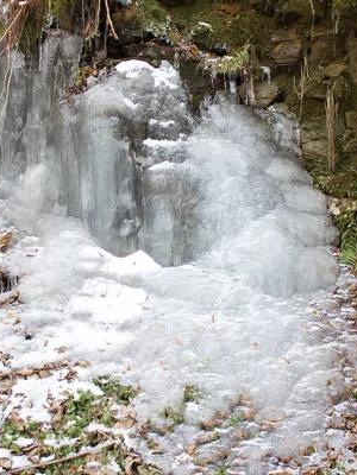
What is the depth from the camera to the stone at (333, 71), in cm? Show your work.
Edges: (323, 71), (347, 67)
Real size across the view ≈ 29.2 cm
Size in pixels = sqrt((347 - 323)^2 + (71 - 67)^2) = 24 px
Focal length ≈ 500 px
Distance = focal length * real size / size in pixels = 500 * 29.2 / 24 = 608.3 cm
